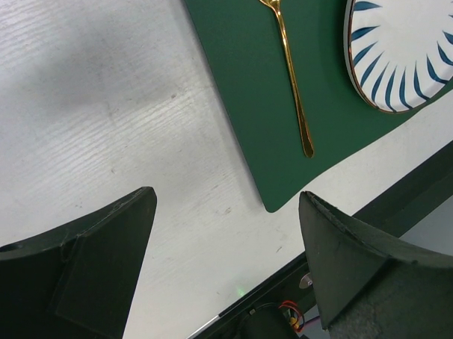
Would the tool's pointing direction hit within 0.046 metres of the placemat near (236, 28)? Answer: yes
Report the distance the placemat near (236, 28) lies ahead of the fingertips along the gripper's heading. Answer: 0.136 metres
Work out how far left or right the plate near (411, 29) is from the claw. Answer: right: 0.179 metres
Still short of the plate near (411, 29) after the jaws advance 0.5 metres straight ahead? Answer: no
